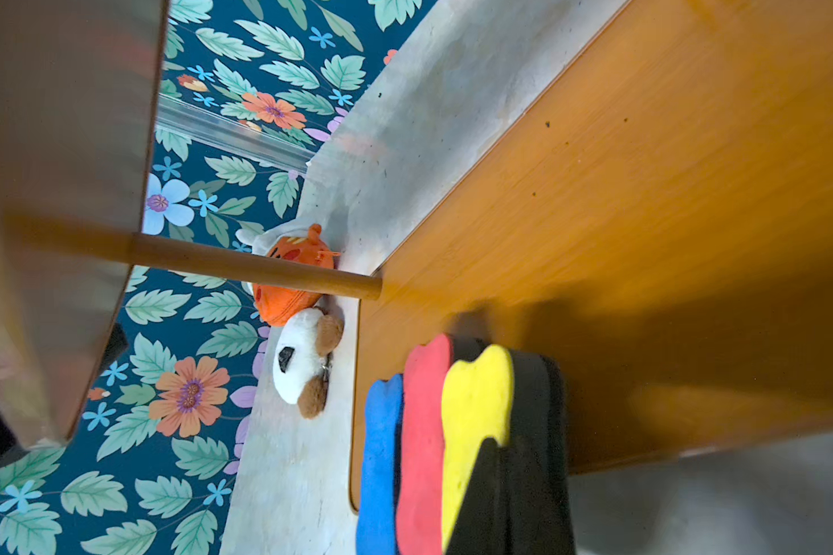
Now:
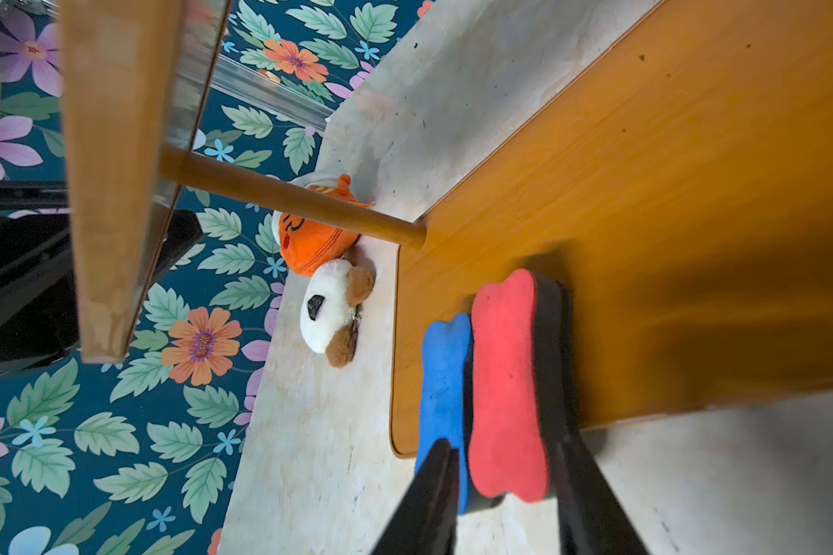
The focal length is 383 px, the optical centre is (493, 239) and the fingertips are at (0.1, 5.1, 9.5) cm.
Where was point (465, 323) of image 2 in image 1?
[399, 385]
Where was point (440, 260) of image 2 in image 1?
[392, 313]
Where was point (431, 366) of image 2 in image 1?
[371, 426]
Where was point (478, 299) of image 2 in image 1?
[409, 361]
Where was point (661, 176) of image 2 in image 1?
[561, 241]
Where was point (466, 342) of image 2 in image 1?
[398, 404]
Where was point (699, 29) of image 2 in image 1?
[591, 100]
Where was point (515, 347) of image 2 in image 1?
[433, 412]
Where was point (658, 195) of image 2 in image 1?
[558, 260]
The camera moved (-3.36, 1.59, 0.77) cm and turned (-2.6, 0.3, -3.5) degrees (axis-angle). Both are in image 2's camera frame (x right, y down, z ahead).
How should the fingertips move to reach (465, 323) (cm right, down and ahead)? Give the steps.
Match in image 1: (399, 385)
Lens distortion: small
With the camera's turn undone = (399, 385) rotated by (2.6, -0.3, 3.5) degrees = (390, 360)
Parallax in x = 390 - 465 = -75 px
Pixels from centre = 390 - 493 = -103 px
Depth = (focal length * move right - pixels from centre * move ahead) / parallax = (383 * (-3.36) - (-103) * 0.77) / (-75) = (-1286.88 - (-79.31)) / (-75) = -1207.57 / (-75) = 16.1 cm
Right of the camera ≈ -1.2 cm
Down from the camera ≈ 3.3 cm
Offset = (right, down, depth) - fingertips = (-1.2, 3.3, 16.1) - (0.1, 5.1, 9.5) = (-1.3, -1.8, 6.6) cm
Would closing now pinch that exact spot? no
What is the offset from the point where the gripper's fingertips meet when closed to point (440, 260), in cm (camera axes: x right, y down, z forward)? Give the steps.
Match in image 1: (392, 313)
Lens distortion: small
With the camera's turn undone = (392, 313) rotated by (2.6, -0.3, 3.5) degrees = (387, 289)
Parallax in x = 387 - 440 = -53 px
Pixels from centre = 387 - 493 = -106 px
Depth = (focal length * move right - pixels from centre * move ahead) / parallax = (383 * (-3.36) - (-106) * 0.77) / (-53) = (-1286.88 - (-81.62)) / (-53) = -1205.26 / (-53) = 22.7 cm
Right of the camera ≈ -3.2 cm
Down from the camera ≈ 1.1 cm
Offset = (right, down, depth) - fingertips = (-3.2, 1.1, 22.7) - (0.1, 5.1, 9.5) = (-3.3, -4.0, 13.2) cm
Would closing now pinch that exact spot? no
